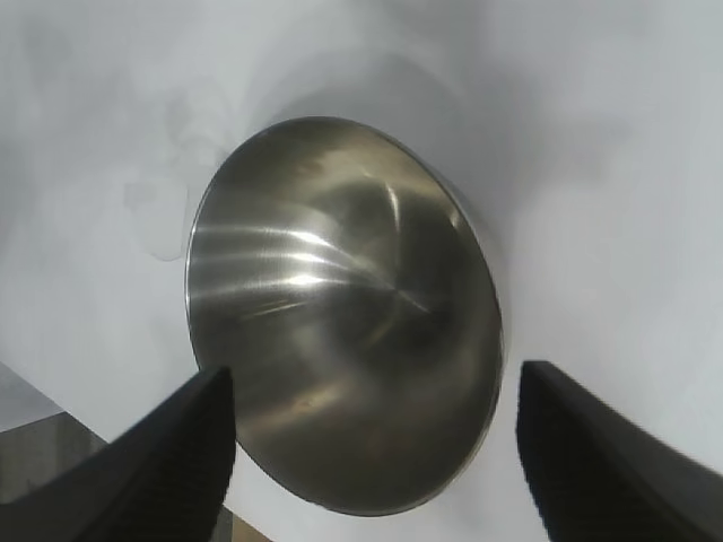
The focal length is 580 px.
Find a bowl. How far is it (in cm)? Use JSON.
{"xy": [340, 288], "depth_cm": 36.5}
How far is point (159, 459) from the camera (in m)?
0.08
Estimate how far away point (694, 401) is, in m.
0.28
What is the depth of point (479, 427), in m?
0.26
